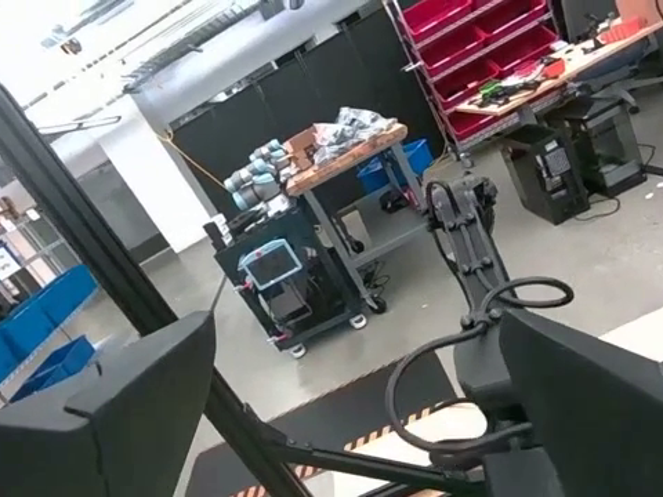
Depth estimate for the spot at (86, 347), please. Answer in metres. That's 3.891 m.
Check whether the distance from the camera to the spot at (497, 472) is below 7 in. nope
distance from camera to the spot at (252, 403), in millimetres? Its depth is about 2667 mm.
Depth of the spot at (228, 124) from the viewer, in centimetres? It's about 416.4 cm away.
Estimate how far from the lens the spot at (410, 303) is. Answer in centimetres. That's 275.9 cm.
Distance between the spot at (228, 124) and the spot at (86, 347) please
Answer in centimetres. Somewhere around 241.8 cm.
